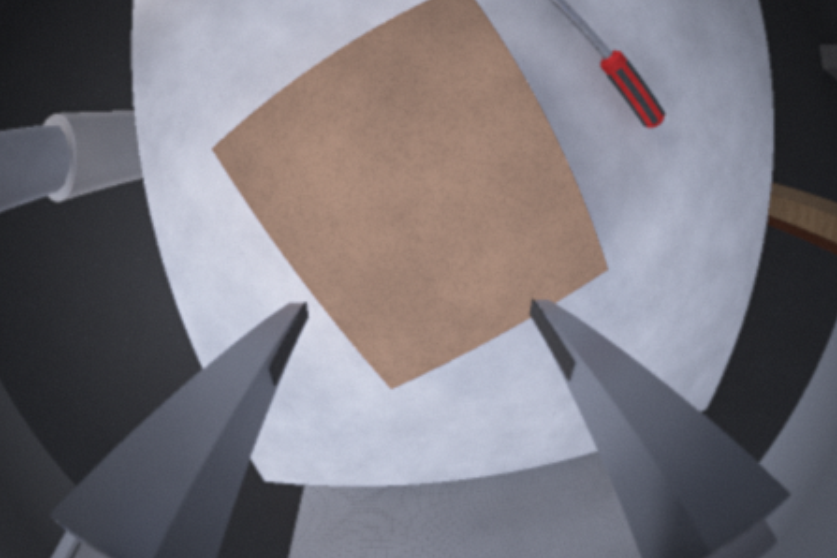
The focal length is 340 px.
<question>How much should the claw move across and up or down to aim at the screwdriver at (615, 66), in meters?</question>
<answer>right by 0.146 meters, up by 0.121 meters</answer>
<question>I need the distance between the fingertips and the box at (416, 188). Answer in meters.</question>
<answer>approximately 0.096 meters</answer>
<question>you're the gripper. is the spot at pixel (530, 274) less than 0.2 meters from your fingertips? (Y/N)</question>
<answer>Y</answer>
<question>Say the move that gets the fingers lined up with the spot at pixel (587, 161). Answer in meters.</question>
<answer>right by 0.135 meters, up by 0.044 meters</answer>
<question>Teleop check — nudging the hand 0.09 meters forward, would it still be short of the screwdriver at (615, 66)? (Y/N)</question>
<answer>Y</answer>
